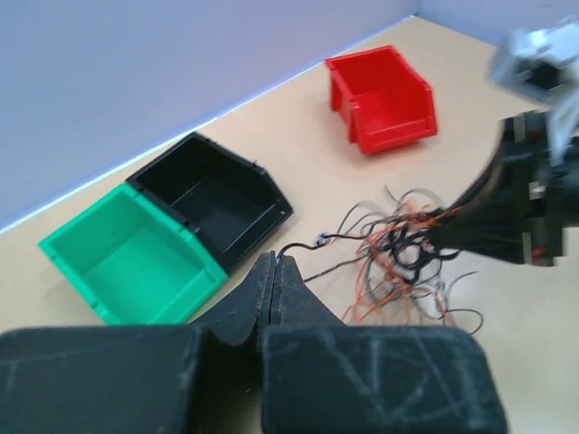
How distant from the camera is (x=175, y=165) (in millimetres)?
494

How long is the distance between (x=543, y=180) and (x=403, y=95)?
39.6 cm

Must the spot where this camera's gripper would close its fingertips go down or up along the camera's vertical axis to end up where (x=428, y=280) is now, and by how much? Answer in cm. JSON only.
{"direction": "down", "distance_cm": 5.3}

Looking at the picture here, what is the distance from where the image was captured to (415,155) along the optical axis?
21.21 inches

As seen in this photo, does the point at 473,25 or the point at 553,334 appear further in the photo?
the point at 473,25

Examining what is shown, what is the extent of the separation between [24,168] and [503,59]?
588 millimetres

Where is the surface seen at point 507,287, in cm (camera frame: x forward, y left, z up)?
(40.1, -24.6, -7.4)

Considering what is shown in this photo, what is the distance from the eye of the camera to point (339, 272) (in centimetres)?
43.4

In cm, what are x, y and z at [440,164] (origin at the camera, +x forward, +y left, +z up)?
(52.5, -22.0, 8.6)

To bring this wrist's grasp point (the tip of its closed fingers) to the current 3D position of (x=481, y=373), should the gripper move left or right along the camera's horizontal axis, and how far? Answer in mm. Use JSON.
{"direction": "right", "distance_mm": 23}

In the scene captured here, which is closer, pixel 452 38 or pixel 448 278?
pixel 448 278

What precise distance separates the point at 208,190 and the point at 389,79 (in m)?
0.363

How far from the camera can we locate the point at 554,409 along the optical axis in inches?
12.83

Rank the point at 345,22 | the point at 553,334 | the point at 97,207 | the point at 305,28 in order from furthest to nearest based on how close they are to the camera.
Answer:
1. the point at 345,22
2. the point at 305,28
3. the point at 97,207
4. the point at 553,334

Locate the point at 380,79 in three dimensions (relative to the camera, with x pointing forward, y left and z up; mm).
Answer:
(622, -156, 253)

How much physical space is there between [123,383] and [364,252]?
429 mm

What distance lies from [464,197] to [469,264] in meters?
0.160

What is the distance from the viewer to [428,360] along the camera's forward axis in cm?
3.1

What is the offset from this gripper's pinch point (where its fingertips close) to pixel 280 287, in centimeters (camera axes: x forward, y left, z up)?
(-4.8, -0.2, -0.3)

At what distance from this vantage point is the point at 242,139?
1.979 ft

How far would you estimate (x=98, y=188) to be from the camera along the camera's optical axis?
0.566 meters

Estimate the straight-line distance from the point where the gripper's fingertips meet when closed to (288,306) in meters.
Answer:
0.061

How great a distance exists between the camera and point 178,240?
41.3 centimetres

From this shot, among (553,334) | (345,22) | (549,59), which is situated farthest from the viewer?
(345,22)

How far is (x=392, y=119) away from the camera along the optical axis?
590 mm

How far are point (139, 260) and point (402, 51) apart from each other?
64.1 centimetres

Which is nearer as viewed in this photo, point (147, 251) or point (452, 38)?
point (147, 251)
